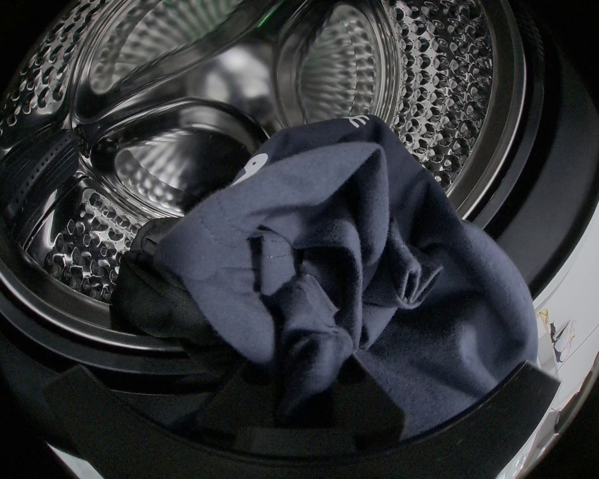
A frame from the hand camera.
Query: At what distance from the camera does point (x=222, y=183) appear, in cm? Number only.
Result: 23.2
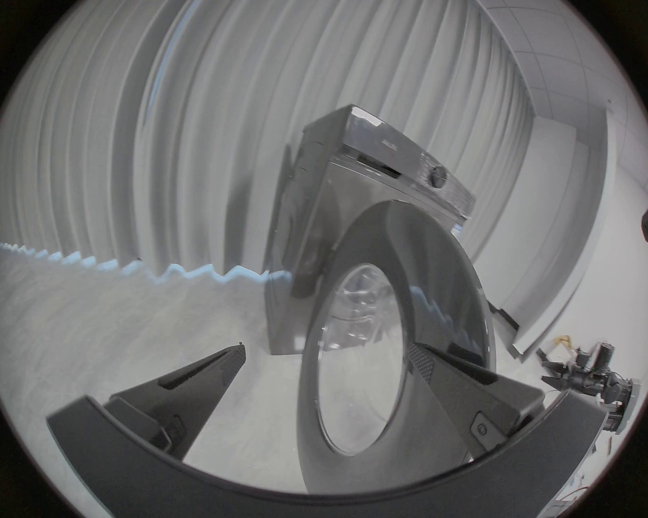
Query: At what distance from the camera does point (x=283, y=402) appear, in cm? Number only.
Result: 49.9
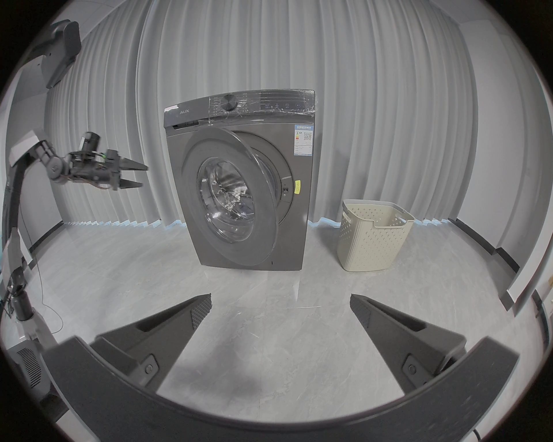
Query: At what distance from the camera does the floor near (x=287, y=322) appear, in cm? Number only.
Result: 55.5
